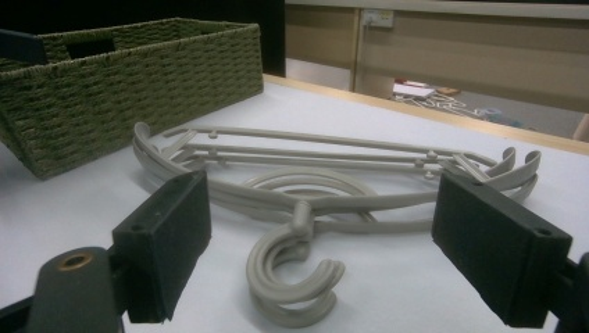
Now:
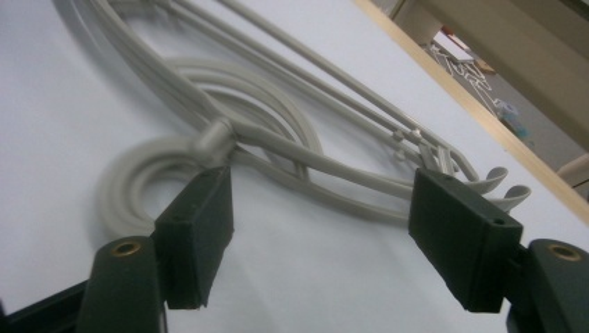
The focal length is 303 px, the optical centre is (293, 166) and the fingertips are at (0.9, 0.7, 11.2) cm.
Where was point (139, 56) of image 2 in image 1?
[220, 192]
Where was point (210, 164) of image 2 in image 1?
[307, 237]
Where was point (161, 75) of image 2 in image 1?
[243, 195]
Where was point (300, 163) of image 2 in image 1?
[365, 210]
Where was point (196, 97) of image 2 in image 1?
[274, 198]
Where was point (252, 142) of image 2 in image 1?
[325, 211]
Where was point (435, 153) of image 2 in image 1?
[455, 162]
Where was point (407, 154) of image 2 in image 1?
[434, 172]
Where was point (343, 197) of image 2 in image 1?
[409, 221]
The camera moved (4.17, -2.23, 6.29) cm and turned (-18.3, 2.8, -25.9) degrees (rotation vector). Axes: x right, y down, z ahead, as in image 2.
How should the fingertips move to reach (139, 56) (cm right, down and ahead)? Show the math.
Same point in image 1: (220, 192)
Lens distortion: small
Without the rotation = (220, 192) rotated by (18.3, -2.8, 25.9) degrees = (219, 56)
Shift in x = 219 - 139 = 80 px
Pixels from centre = 219 - 293 = -74 px
Depth = (focal length · move right - pixels from centre · move ahead) / shift = (303 · 4.17 - (-74) · 6.29) / 80 = (1263.51 - (-465.46)) / 80 = 1728.97 / 80 = 21.6 cm
Right of the camera ≈ -11.2 cm
Down from the camera ≈ -7.9 cm
From the fingertips = (right, down, depth) - fingertips = (-11.2, -7.9, 21.6) - (0.9, 0.7, 11.2) = (-12.1, -8.6, 10.4) cm
Between the fingers? no
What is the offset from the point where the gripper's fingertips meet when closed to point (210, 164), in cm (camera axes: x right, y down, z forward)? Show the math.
Same point in image 1: (307, 237)
Lens distortion: small
Without the rotation = (307, 237) rotated by (18.3, -2.8, 25.9) degrees = (282, 138)
Shift in x = 282 - 210 = 72 px
Pixels from centre = 282 - 293 = -11 px
Depth = (focal length · move right - pixels from centre · move ahead) / shift = (303 · 4.17 - (-11) · 6.29) / 72 = (1263.51 - (-69.19)) / 72 = 1332.7 / 72 = 18.5 cm
Right of the camera = (x - centre x) · depth / focal length = (210 - 293) · 18.5 / 303 = -5.1 cm
Down from the camera = (y - centre y) · depth / focal length = (164 - 166) · 18.5 / 303 = -0.1 cm
From the fingertips = (right, down, depth) - fingertips = (-5.1, -0.1, 18.5) - (0.9, 0.7, 11.2) = (-6.0, -0.8, 7.3) cm
Between the fingers? no
